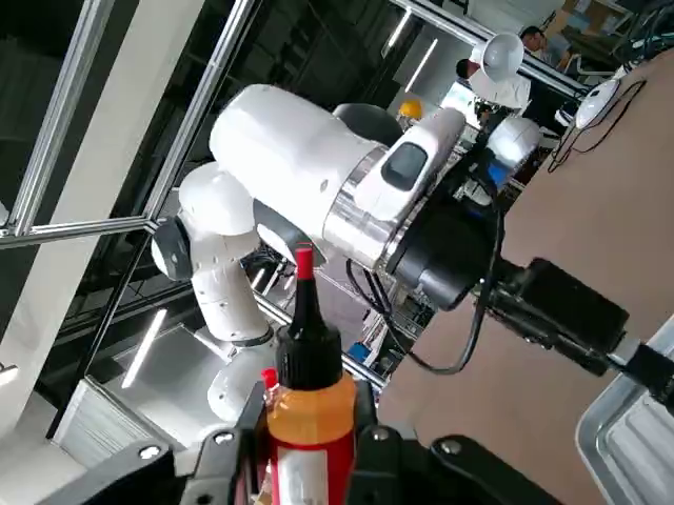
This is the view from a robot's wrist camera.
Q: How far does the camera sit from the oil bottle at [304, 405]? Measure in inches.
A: 4.8 inches.
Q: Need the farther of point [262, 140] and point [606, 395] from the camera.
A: Point [606, 395].
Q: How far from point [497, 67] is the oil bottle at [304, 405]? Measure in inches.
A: 44.6 inches.
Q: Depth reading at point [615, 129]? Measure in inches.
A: 32.3 inches.
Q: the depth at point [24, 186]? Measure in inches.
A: 41.4 inches.
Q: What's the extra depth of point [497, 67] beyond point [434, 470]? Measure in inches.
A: 36.9 inches.
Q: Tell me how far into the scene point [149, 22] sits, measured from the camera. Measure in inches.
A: 99.6 inches.
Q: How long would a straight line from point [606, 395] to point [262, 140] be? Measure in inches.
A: 14.2 inches.
